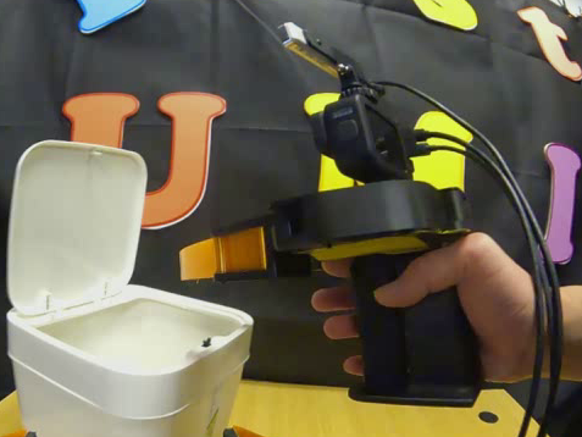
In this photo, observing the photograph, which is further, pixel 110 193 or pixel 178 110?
pixel 178 110

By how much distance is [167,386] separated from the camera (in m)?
0.23

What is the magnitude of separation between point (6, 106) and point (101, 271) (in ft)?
1.71

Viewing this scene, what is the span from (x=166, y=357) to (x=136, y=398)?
215 mm

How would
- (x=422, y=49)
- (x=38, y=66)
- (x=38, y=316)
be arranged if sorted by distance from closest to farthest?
(x=38, y=316) → (x=38, y=66) → (x=422, y=49)

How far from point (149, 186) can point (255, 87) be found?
291mm

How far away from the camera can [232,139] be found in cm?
68.9

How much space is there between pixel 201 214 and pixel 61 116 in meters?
0.36

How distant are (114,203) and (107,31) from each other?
54.9cm

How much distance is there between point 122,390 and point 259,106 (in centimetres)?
60.3

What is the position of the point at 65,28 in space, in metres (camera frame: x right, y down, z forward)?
(-0.425, -0.499, 0.660)

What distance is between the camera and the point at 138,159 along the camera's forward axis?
0.41m

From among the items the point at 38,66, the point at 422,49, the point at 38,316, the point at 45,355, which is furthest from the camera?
the point at 422,49

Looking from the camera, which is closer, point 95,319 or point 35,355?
point 35,355

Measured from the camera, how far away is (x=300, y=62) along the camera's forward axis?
707 millimetres

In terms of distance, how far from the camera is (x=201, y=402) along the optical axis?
0.895 ft

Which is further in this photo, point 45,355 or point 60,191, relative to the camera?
point 60,191

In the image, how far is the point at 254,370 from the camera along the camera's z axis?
2.361 ft

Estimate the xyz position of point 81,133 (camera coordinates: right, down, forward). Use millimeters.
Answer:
(-378, -197, 647)

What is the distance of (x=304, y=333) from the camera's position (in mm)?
700

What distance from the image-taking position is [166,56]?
68.6 cm

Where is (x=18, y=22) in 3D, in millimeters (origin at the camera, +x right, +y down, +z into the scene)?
(-516, -530, 607)

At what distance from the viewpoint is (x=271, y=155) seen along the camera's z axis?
0.69 meters
